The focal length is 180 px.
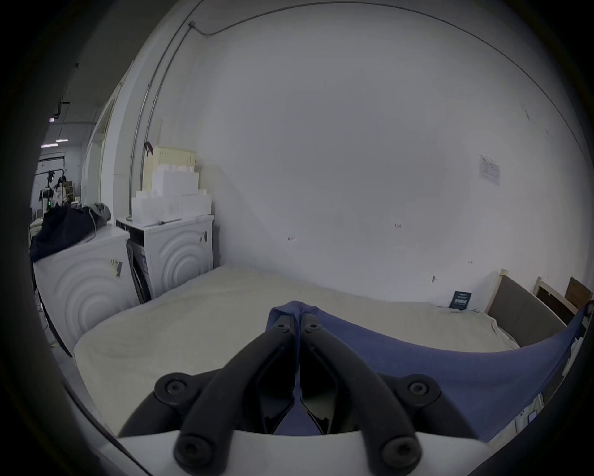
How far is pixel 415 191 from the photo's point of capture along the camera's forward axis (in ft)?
2.74

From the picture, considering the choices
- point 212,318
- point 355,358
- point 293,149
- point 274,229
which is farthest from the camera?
point 274,229

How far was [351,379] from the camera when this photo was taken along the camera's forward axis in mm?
49

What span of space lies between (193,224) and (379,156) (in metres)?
1.21

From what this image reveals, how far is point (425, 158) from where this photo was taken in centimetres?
77.4

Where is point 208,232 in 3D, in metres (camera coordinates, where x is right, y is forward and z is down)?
(-0.643, 1.156, -0.046)

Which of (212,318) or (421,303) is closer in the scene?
(212,318)

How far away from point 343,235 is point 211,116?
4.628 feet

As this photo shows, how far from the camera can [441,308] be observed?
821 millimetres

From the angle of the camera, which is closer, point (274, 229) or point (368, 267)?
point (368, 267)

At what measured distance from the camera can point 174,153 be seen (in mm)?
909

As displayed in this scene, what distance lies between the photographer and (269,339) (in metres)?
0.08

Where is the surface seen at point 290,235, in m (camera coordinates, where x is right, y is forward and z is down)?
(-0.048, 1.118, -0.023)

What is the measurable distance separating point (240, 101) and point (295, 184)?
0.83 m

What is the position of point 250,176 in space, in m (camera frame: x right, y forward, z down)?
(-0.321, 1.121, -0.425)

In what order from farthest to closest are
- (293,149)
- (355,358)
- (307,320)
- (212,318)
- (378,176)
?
(293,149)
(378,176)
(212,318)
(307,320)
(355,358)

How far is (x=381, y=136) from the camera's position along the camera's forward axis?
2.720 feet

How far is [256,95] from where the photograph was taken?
38.54 inches

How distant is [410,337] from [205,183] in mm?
1673

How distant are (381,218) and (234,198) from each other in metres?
0.98

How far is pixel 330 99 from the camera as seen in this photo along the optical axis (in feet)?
2.81

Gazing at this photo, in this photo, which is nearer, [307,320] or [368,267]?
[307,320]

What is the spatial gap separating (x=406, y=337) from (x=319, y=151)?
108.8cm
